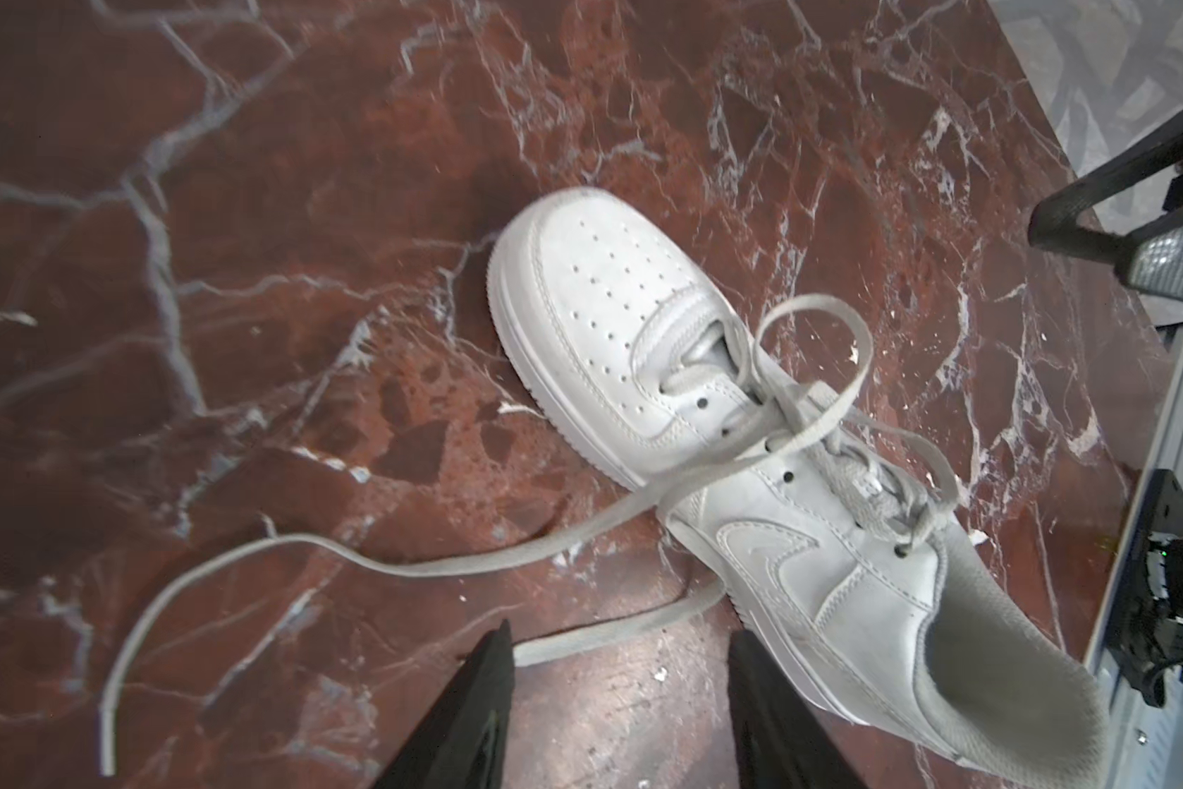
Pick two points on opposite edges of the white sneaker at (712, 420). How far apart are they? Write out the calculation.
True size ≈ 27.6 cm
Edges: (491, 261), (1098, 697)
Size in the image = √((1098 - 491)² + (697 - 261)²) = 747 px
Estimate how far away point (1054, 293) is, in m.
0.439
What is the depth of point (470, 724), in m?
0.070
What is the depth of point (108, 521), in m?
0.154
